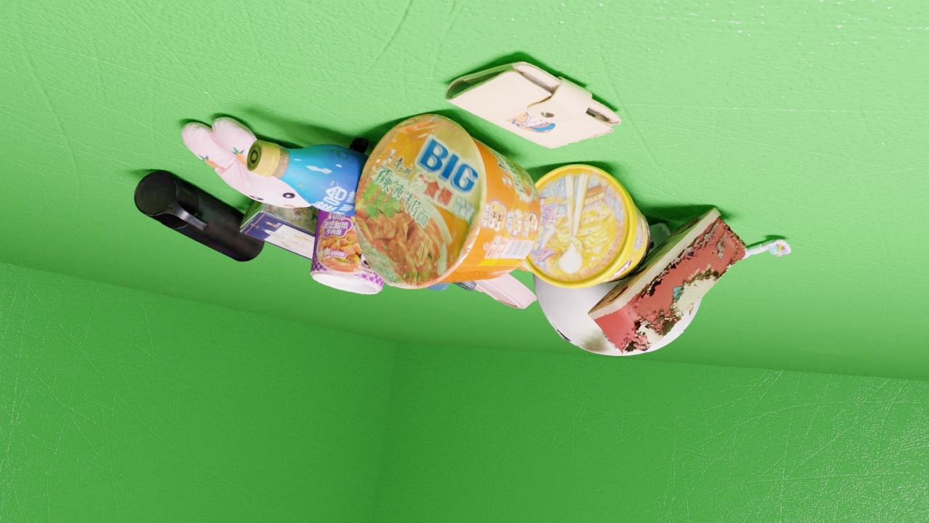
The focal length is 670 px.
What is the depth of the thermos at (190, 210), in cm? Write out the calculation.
Edges: (138, 182), (262, 249)
Real span parallel to the image plane: about 20.1 cm
Span in pixels = sqrt((262 - 138)^2 + (249 - 182)^2) = 141 px
Depth = focal length * real span / span in pixels = 670 * 20.1 / 141 = 95.5 cm
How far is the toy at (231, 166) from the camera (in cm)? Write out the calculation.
Edges: (198, 122), (294, 207)
Real span parallel to the image plane: about 13.5 cm
Span in pixels = sqrt((294 - 198)^2 + (207 - 122)^2) = 128 px
Depth = focal length * real span / span in pixels = 670 * 13.5 / 128 = 70.7 cm
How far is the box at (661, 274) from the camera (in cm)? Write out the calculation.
Edges: (608, 340), (730, 227)
Real span parallel to the image plane: about 17.9 cm
Span in pixels = sqrt((730 - 608)^2 + (340 - 227)^2) = 166 px
Depth = focal length * real span / span in pixels = 670 * 17.9 / 166 = 72.2 cm
